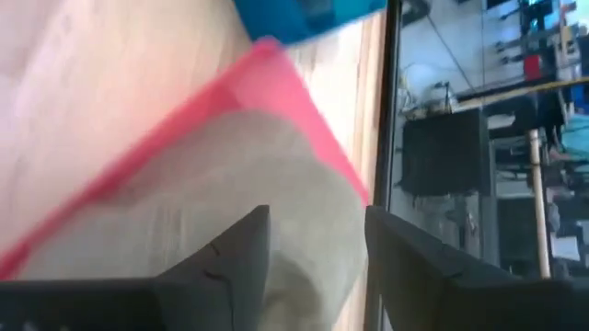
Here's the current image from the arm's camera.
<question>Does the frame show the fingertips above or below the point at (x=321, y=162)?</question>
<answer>below</answer>
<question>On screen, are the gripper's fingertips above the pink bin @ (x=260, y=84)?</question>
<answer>no</answer>
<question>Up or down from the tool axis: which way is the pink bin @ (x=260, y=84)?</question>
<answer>up</answer>
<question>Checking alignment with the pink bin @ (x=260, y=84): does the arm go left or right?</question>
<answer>left</answer>
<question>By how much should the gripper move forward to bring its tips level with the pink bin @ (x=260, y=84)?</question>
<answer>20.4 cm</answer>
